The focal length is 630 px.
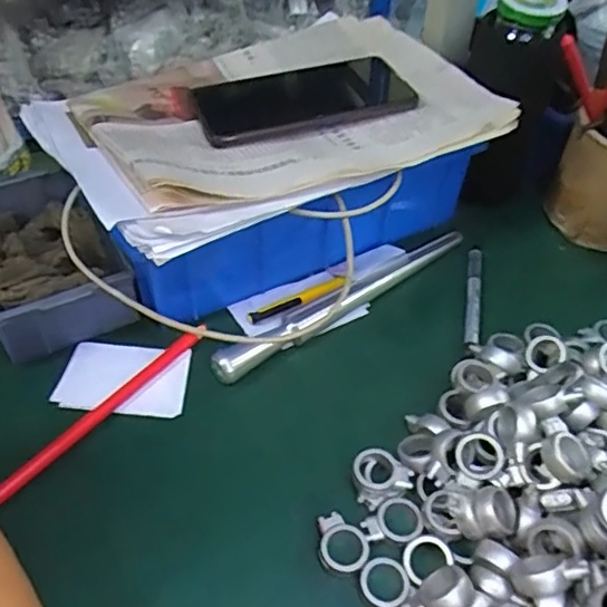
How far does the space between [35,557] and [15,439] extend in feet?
0.279

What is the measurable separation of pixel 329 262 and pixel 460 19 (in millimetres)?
224

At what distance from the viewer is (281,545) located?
1.138ft

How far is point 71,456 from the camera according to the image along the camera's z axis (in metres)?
0.386

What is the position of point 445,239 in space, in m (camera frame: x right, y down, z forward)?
(0.116, -0.052, 0.514)

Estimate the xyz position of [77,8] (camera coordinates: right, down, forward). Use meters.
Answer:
(-0.818, -1.068, 2.277)

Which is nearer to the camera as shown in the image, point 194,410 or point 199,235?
point 199,235

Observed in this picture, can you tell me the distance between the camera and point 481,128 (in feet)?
1.452

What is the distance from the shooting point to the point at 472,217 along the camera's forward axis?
0.540 meters

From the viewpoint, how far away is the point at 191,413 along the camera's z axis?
0.411 m

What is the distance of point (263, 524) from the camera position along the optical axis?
356 mm

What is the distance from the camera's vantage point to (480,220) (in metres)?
0.538

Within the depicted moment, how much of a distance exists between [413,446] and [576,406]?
0.097m

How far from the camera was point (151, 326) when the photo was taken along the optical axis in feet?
1.513

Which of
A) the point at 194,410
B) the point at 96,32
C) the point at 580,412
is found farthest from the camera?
the point at 96,32

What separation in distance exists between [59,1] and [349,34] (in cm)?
222.8

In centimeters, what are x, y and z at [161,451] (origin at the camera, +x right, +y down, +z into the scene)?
(-8.8, 9.2, 39.1)

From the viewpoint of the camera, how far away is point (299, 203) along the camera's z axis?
1.304 ft

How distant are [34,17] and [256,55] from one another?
2330 millimetres

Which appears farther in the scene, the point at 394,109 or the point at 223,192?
the point at 394,109

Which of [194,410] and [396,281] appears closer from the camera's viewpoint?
[194,410]

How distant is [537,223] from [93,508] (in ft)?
1.358

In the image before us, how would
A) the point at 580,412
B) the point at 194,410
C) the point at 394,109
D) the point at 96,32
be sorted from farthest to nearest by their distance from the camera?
1. the point at 96,32
2. the point at 394,109
3. the point at 194,410
4. the point at 580,412
